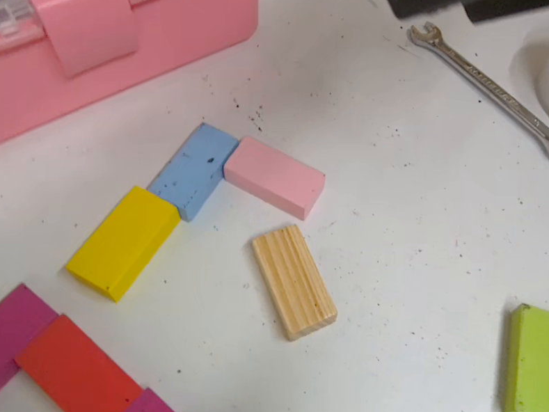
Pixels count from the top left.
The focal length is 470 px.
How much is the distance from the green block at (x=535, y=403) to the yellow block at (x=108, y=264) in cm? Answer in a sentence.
My estimate is 24.0 centimetres.
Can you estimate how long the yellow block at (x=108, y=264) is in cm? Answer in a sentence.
That's around 5.9 centimetres.
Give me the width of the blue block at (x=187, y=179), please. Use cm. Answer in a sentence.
It's about 3.2 centimetres across.
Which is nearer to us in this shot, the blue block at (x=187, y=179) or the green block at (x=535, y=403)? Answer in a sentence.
That would be the green block.
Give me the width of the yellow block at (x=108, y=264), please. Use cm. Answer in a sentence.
I'd estimate 3.4 centimetres.
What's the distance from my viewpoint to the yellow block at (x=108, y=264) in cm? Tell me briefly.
Estimated at 25.5 centimetres.
